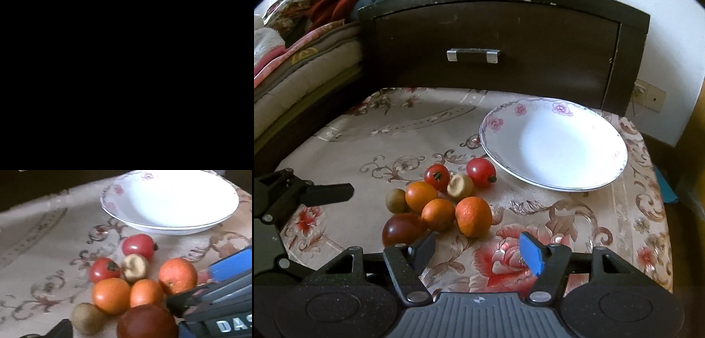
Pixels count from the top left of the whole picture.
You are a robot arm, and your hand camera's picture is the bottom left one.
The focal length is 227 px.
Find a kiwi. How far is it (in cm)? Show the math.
Location: (88, 318)
Endpoints: (78, 331), (96, 306)
Span in pixels = sqrt((96 - 78)^2 + (331 - 306)^2) = 31 px
True span ≈ 2.3 cm
Distance = focal length * true span / span in pixels = 227 * 2.3 / 31 = 16.8 cm
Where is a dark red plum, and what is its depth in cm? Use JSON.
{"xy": [146, 332], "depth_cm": 13.6}
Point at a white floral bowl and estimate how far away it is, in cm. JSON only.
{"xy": [171, 200], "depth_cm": 29.9}
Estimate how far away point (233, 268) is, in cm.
15.4
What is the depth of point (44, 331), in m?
0.180
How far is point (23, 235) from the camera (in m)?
0.287
